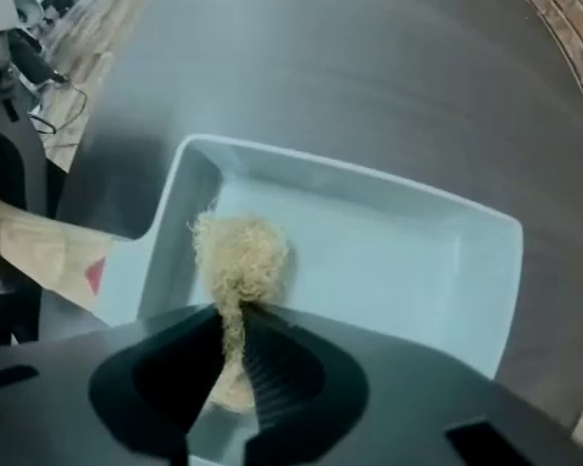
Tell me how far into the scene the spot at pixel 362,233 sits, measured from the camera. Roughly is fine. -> 13 cm
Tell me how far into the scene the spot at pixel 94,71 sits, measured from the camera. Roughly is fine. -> 75 cm
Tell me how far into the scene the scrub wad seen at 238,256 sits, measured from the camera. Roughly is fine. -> 11 cm
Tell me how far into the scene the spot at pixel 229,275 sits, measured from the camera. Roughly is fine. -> 10 cm
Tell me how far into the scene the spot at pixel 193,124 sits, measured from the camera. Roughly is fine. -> 12 cm
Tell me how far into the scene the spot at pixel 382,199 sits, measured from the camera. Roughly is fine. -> 12 cm
